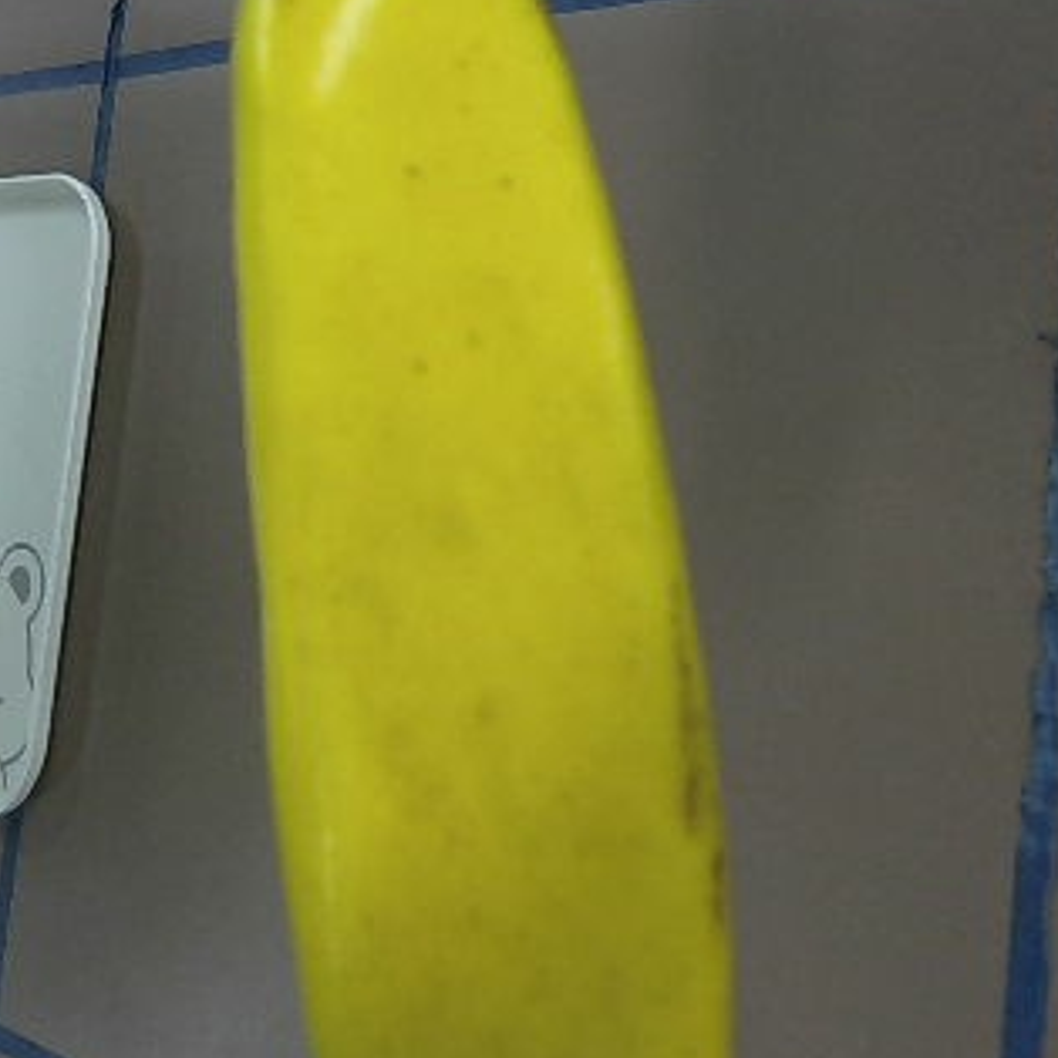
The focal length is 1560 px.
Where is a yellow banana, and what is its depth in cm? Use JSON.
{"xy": [490, 709], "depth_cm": 11.4}
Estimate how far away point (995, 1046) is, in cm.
37.6
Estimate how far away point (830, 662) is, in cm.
41.7
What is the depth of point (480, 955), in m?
0.112
